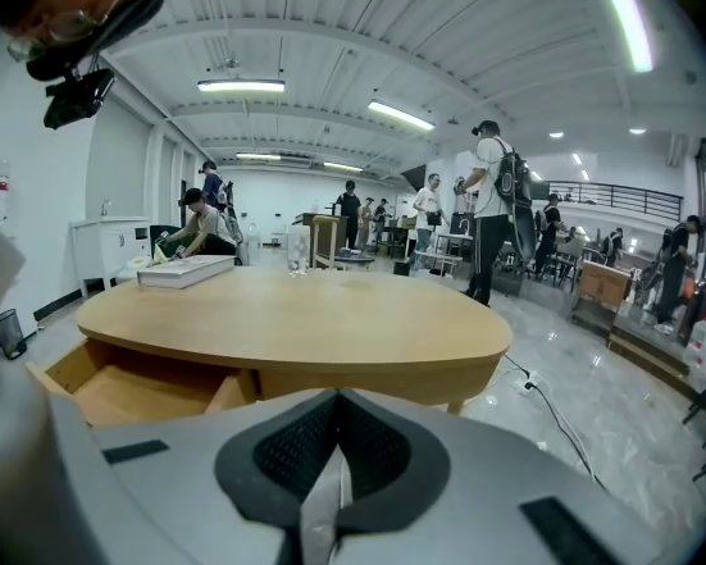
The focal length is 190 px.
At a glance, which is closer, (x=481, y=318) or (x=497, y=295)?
(x=481, y=318)

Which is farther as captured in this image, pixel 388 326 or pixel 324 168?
pixel 324 168

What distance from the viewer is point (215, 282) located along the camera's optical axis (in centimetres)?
43.0

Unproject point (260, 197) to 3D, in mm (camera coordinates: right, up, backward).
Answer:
(-2497, 2352, -4784)

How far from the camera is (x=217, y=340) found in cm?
20.6

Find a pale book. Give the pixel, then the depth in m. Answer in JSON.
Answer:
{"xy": [187, 268], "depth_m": 0.391}

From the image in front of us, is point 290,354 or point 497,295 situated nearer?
point 290,354

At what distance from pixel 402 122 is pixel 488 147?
276.6 centimetres

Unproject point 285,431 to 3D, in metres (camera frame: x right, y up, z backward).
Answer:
(-0.029, -0.065, -0.069)

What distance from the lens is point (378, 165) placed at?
5049 mm

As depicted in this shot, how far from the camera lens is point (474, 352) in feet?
0.789

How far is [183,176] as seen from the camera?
351.4 centimetres

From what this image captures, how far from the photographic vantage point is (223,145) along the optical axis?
371.4cm

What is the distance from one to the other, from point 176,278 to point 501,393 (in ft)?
4.180

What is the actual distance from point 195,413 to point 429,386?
0.346m

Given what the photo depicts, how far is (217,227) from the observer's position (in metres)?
1.752

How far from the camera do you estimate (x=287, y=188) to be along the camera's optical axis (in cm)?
486.9

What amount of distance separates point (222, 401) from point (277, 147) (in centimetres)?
567.8
